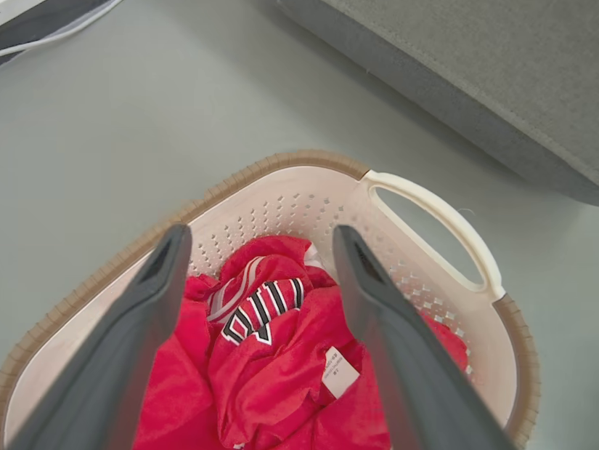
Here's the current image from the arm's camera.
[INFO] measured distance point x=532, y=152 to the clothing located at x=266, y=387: 28 cm.
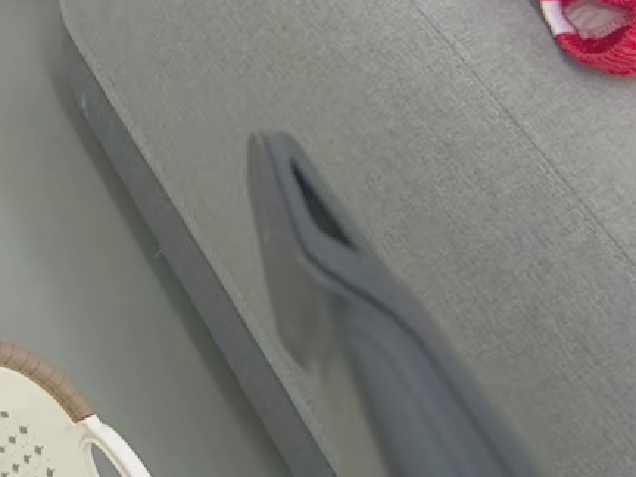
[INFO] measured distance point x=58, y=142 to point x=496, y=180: 33 cm.
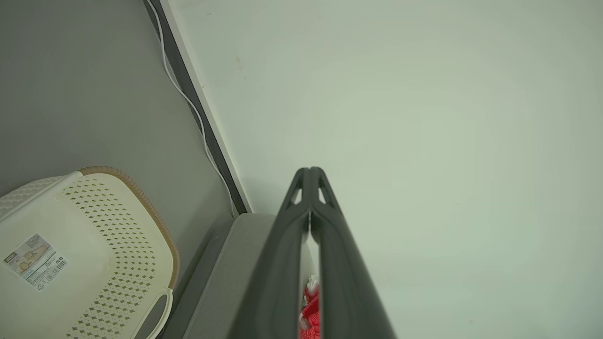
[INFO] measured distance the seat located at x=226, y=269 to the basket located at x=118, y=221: 28 cm.
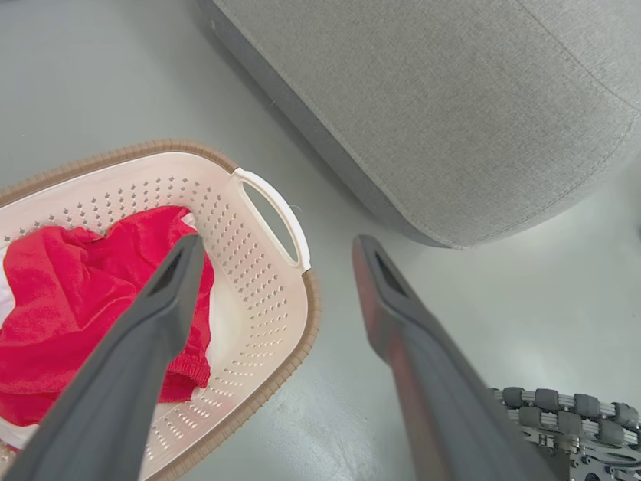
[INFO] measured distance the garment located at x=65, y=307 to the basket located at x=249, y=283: 16 cm.
